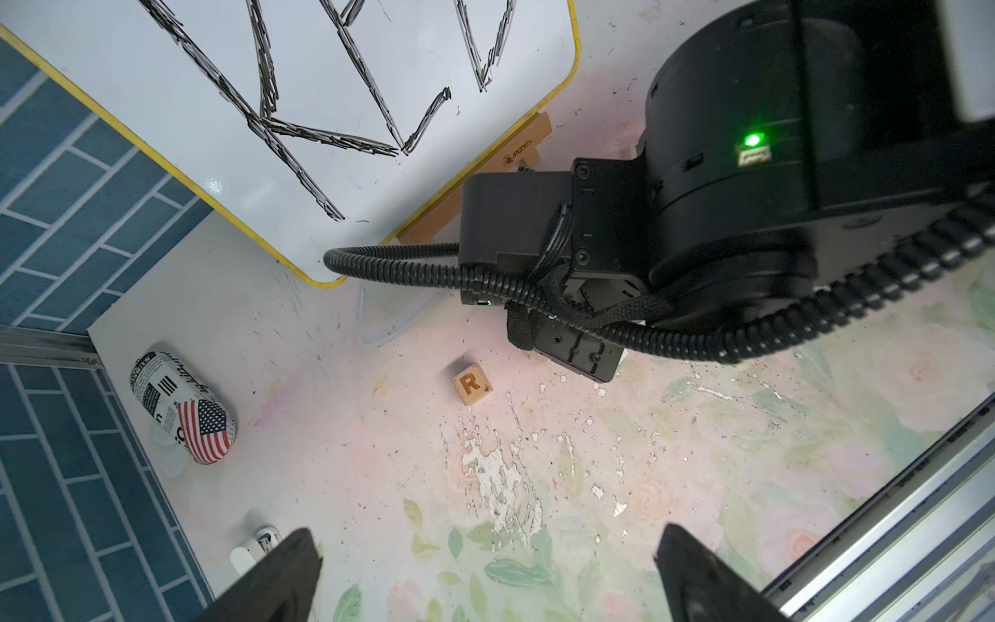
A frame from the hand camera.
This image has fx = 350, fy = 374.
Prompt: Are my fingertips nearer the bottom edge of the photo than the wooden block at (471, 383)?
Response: Yes.

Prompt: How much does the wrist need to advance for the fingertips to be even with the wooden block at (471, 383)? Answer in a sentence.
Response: The approach depth from the fingertips to the wooden block at (471, 383) is about 22.9 centimeters.

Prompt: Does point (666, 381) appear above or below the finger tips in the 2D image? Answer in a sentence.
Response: In the 2D image, point (666, 381) is above the finger tips.

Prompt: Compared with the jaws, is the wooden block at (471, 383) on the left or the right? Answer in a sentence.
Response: To line up with the wooden block at (471, 383), the gripper must shift left.

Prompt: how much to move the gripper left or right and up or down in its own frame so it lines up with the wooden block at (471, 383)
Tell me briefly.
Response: Move 1.5 centimeters left and 11.3 centimeters down.

